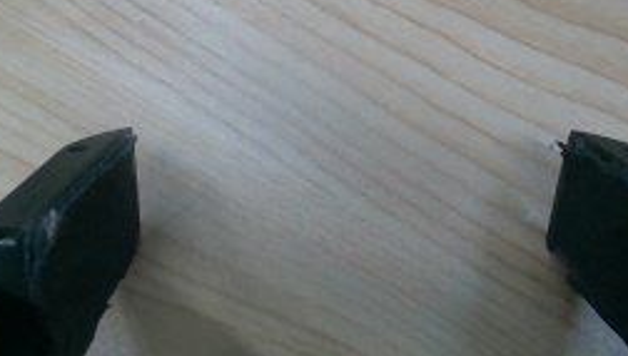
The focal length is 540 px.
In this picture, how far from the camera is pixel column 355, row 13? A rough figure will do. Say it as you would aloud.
Thirteen centimetres.

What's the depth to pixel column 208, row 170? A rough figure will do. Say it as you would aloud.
Eleven centimetres.

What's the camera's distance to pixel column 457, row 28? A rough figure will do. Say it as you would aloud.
Thirteen centimetres.

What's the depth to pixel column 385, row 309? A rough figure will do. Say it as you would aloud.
Ten centimetres.

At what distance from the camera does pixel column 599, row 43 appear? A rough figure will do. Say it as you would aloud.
Twelve centimetres.

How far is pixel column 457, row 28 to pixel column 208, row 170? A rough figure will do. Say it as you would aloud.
Seven centimetres.

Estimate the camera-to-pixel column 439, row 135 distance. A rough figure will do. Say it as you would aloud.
Eleven centimetres.

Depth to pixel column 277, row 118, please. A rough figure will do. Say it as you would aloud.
Eleven centimetres.

